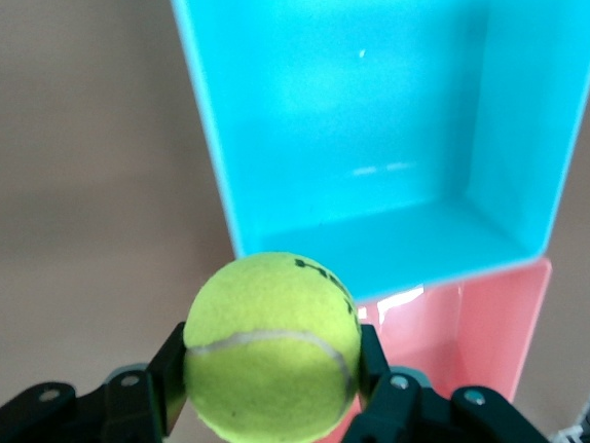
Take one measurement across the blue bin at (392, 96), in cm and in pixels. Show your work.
True size ≈ 25.2 cm
Edges: (204, 124), (579, 124)
Apparent size = 579 − 204 = 375 px
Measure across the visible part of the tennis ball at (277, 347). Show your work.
True size ≈ 5.6 cm
Edges: (187, 347), (359, 347)
Apparent size = 359 − 187 = 172 px
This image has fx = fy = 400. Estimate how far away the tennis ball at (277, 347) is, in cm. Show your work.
Depth = focal length × true size ÷ apparent size = 400 × 5.6 ÷ 172 = 13.0 cm
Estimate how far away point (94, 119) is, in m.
0.30
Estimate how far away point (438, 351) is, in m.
0.54
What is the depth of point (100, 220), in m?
0.34
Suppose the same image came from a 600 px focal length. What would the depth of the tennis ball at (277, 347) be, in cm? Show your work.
Depth = focal length × true size ÷ apparent size = 600 × 5.6 ÷ 172 = 19.5 cm
